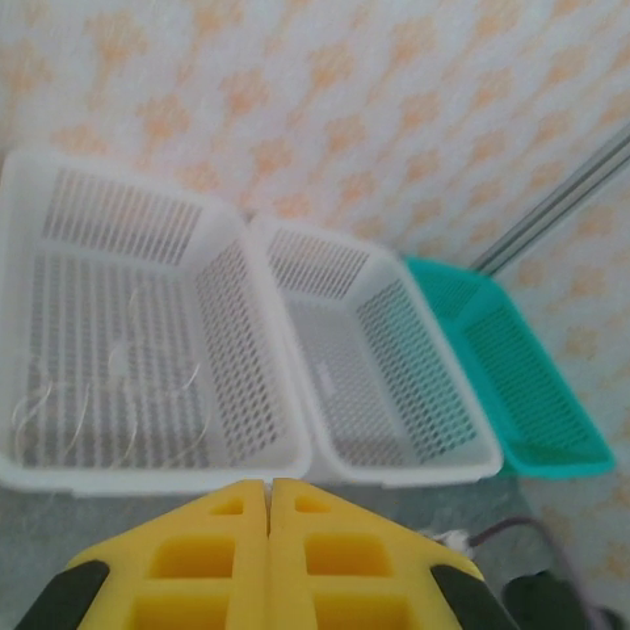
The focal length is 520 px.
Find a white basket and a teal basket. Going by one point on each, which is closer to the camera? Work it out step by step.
White basket: pixel (134, 374), depth ≈ 52.1 cm
Teal basket: pixel (549, 439), depth ≈ 78.5 cm
Depths: 52.1 < 78.5
Answer: white basket
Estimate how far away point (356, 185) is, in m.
0.705
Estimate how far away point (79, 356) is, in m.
0.502
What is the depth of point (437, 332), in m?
0.685
